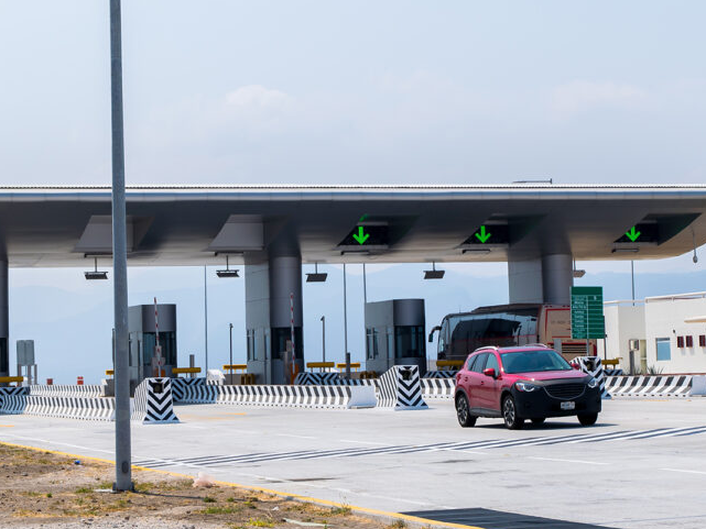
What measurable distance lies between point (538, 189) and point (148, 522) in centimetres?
3764

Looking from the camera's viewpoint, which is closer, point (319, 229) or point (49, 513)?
point (49, 513)

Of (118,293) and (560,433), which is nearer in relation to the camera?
(118,293)

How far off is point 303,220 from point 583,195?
1023 cm

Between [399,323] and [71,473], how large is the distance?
3834 centimetres

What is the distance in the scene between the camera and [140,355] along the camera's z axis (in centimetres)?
5115

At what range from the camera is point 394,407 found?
123ft

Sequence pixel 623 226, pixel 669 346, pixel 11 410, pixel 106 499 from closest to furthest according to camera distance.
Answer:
pixel 106 499 → pixel 11 410 → pixel 623 226 → pixel 669 346

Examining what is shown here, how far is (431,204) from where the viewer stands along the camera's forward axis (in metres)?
48.4

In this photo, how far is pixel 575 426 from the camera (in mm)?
24745

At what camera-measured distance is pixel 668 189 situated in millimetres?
49880

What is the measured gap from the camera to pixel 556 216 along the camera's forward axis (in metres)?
50.9

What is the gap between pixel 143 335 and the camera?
51.1 m

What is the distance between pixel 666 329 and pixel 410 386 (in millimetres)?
44684

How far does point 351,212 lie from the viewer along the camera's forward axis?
49116 millimetres

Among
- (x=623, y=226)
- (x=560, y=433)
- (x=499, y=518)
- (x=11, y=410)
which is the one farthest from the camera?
(x=623, y=226)

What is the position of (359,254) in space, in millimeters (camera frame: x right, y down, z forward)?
(285, -431, 58127)

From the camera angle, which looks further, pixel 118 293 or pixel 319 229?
pixel 319 229

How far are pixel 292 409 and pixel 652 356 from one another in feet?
146

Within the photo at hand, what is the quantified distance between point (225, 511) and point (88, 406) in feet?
88.6

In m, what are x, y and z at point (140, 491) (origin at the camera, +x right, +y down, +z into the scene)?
(-2.37, 2.54, 14.83)

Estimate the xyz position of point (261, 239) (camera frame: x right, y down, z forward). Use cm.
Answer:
(-363, -101, 5294)

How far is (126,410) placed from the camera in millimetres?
15588
